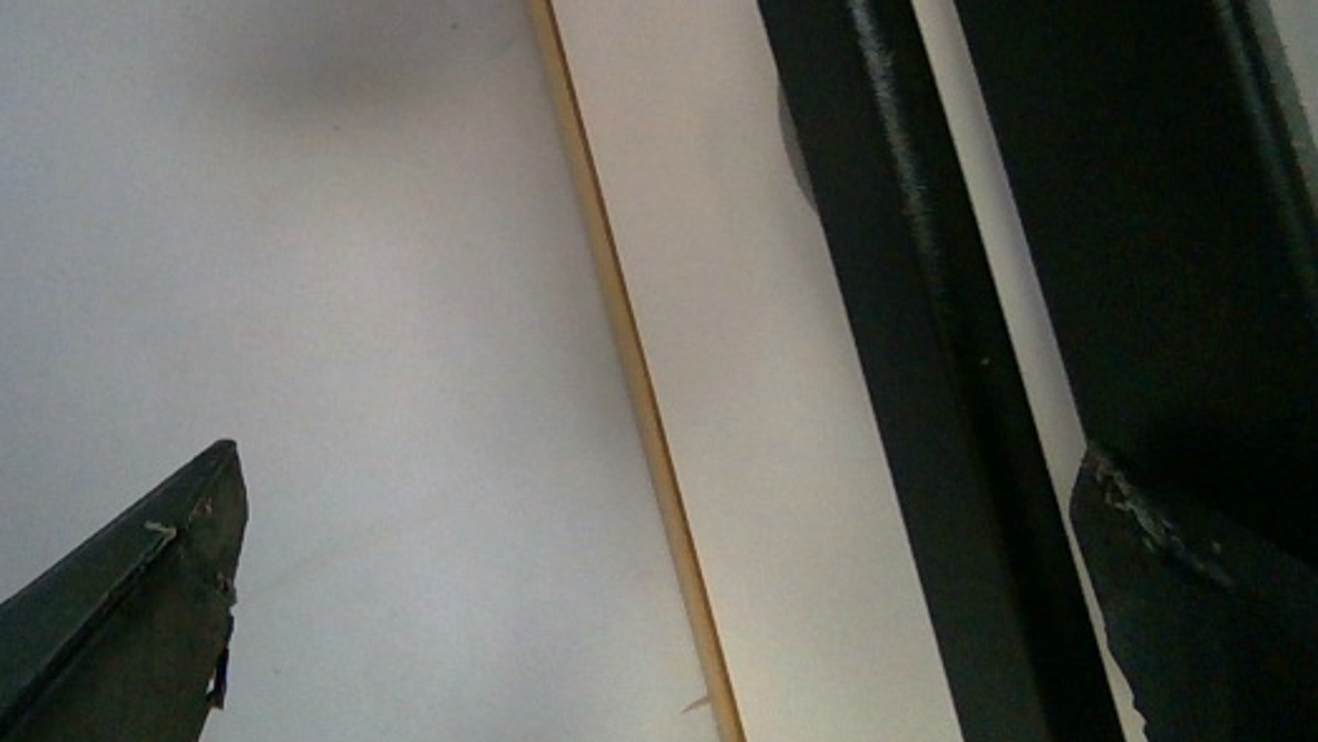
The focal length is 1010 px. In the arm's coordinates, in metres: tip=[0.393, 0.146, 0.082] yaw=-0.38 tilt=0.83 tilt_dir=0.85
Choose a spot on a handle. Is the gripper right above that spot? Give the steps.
Handle: pixel (858, 265)
Going straight down, the gripper lands at: (386, 483)
Offset right in the picture ≈ 0.011 m
Offset up in the picture ≈ 0.017 m
Picture right, in the arm's axes = (cos(yaw), sin(yaw)) = (cos(-0.38), sin(-0.38)) = (0.929, -0.371)
Picture up, in the arm's axes = (-sin(yaw), cos(yaw)) = (0.371, 0.929)
Move = offset right · picture right + offset up · picture up = 0.011 · (0.929, -0.371) + 0.017 · (0.371, 0.929) = (0.017, 0.012) m
New position = tip + move = (0.393, 0.146) + (0.017, 0.012) = (0.410, 0.158) m
Distance to move = √(0.017² + 0.012²) = 0.021 m
Lined up (within 0.02 m)? 0.021 ≥ 0.02, so no
